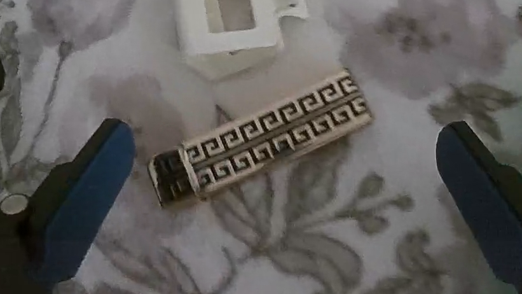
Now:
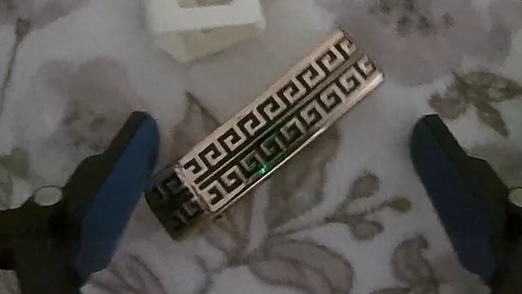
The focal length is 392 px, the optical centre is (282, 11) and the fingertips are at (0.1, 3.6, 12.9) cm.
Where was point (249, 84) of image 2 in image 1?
[269, 98]
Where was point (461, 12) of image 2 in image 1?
[458, 30]
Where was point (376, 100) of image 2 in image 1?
[381, 113]
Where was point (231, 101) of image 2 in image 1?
[253, 112]
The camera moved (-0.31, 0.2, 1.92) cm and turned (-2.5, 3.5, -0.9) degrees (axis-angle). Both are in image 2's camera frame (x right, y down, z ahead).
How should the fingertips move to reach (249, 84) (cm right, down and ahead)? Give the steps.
Same point in image 1: (269, 98)
Lens distortion: small
With the camera's turn undone = (269, 98) rotated by (2.5, -3.5, 0.9) degrees = (244, 80)
Disparity in x = 244 - 249 = -5 px, too small to triangulate
Depth by eye ≈ 12.8 cm
Right of the camera = (x - centre x) * depth / focal length = (249 - 282) * 12.8 / 392 = -1.1 cm
Down from the camera = (y - centre y) * depth / focal length = (84 - 11) * 12.8 / 392 = 2.4 cm
From the fingertips = (right, down, depth) - fingertips = (-1.1, 2.4, 12.8) - (0.1, 3.6, 12.9) = (-1.2, -1.2, -0.1) cm
Would closing now pinch that exact spot? maybe
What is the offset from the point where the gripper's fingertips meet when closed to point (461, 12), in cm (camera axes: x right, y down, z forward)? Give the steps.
Same point in image 1: (458, 30)
Lens distortion: noticeable, but triangulation still works here
With the camera's turn undone = (458, 30) rotated by (2.5, -3.5, 0.9) degrees = (430, 15)
Disparity in x = 430 - 461 = -31 px
Pixels from centre = 430 - 282 = 148 px
Depth = (focal length * move right - pixels from centre * move ahead) / disparity = (392 * (-0.31) - 148 * 1.92) / (-31) = (-121.52 - 284.16) / (-31) = -405.68 / (-31) = 13.1 cm
Right of the camera ≈ 6.5 cm
Down from the camera ≈ 0.0 cm
From the fingertips = (right, down, depth) - fingertips = (6.5, 0.0, 13.1) - (0.1, 3.6, 12.9) = (6.4, -3.6, 0.2) cm
Would closing now pinch that exact spot? no
